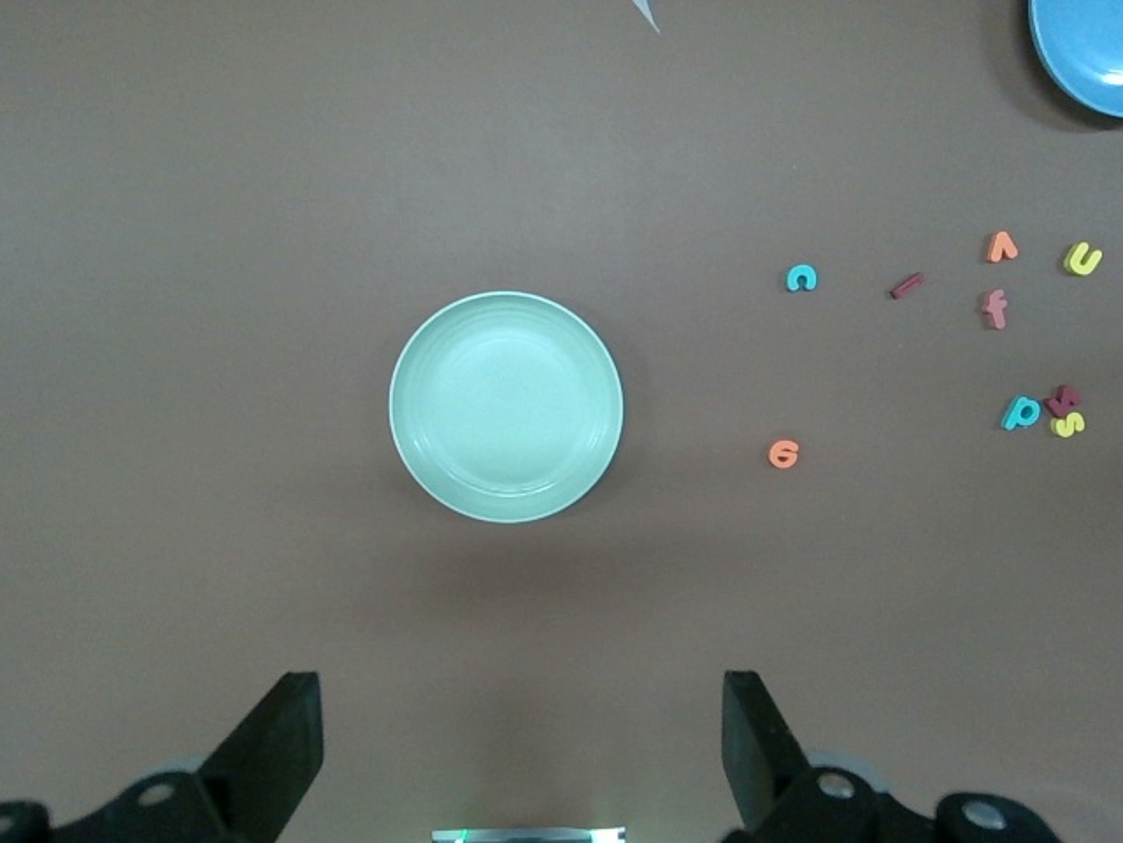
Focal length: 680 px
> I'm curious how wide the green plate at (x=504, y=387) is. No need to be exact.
About 0.20m
